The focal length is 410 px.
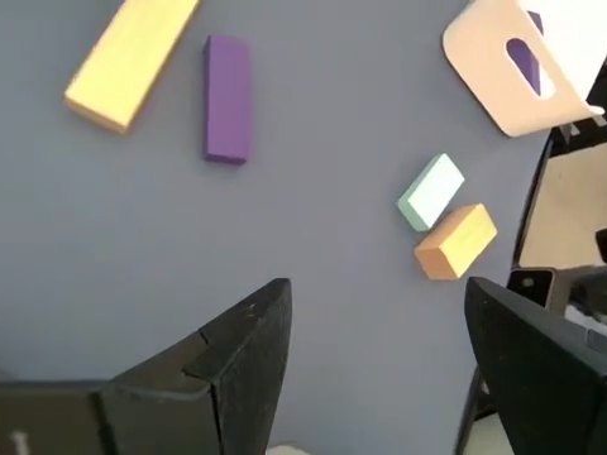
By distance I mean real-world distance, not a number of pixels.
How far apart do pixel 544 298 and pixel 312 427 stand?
198 millimetres

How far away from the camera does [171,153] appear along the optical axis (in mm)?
239

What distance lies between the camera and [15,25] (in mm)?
215

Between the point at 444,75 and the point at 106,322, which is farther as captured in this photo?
the point at 444,75

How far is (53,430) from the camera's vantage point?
0.038 m

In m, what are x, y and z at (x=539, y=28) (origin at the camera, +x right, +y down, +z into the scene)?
(0.223, -0.189, 0.367)

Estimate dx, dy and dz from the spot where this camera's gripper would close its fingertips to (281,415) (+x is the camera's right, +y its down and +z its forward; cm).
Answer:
(-3.3, 9.1, 13.5)

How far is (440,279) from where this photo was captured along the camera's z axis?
314 millimetres

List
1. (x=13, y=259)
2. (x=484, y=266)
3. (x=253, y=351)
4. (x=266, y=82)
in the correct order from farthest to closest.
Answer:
(x=484, y=266) > (x=266, y=82) > (x=13, y=259) > (x=253, y=351)

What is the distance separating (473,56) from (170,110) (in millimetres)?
251

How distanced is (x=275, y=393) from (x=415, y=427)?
23.6 centimetres

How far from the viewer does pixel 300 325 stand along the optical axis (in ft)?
0.845

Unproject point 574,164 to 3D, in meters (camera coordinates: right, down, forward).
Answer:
(1.126, -0.261, 1.598)

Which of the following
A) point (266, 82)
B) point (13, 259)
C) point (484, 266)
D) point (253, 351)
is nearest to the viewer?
point (253, 351)

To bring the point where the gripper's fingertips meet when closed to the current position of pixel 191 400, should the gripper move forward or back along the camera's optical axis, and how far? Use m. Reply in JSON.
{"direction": "back", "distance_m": 0.055}

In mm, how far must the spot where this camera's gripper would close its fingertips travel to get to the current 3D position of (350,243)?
176

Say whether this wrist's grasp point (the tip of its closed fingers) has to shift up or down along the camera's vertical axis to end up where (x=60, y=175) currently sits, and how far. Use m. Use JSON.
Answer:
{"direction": "up", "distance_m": 0.046}

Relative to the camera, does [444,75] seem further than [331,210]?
Yes

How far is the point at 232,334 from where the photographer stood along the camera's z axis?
0.075 metres

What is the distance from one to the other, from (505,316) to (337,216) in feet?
0.667

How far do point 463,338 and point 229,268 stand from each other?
197mm

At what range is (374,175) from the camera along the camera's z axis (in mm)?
302

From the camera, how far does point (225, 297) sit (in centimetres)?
24.0

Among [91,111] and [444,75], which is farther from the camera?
[444,75]

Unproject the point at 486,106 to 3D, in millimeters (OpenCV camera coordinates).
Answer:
(166, -110, 359)

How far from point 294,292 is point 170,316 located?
0.242 ft

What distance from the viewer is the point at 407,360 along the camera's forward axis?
29.0cm
